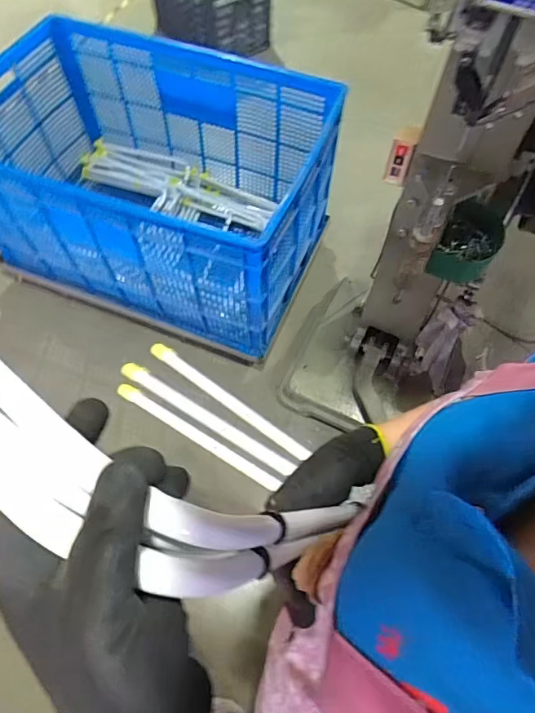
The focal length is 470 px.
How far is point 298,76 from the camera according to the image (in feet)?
4.90

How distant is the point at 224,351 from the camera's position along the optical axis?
5.568ft

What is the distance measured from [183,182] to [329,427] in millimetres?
1187

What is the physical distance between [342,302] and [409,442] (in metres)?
1.55

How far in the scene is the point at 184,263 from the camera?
1.34m

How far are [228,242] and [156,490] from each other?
100.4 cm

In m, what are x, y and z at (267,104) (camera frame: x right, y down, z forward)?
(-0.001, -0.899, 1.669)

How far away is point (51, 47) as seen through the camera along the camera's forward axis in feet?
5.53

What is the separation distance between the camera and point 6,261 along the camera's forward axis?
176.9cm

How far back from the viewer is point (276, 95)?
161.9cm

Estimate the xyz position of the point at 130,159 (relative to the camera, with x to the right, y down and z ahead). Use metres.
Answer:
(-0.602, -0.868, 2.059)

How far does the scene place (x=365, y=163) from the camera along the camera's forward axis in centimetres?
199.6

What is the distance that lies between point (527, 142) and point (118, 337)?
1442 mm

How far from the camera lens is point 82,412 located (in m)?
0.22

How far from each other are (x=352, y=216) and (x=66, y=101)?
4.096 feet

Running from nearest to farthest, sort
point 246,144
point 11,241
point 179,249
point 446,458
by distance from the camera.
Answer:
point 446,458 < point 179,249 < point 11,241 < point 246,144

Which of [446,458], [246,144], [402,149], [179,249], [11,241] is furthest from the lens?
[246,144]

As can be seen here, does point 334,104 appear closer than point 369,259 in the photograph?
Yes

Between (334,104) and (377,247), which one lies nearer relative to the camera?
(334,104)

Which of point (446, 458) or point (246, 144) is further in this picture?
point (246, 144)

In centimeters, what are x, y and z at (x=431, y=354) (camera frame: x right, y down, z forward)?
(46.8, -0.6, 133.6)

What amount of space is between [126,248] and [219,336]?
0.45 m

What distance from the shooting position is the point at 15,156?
1683mm
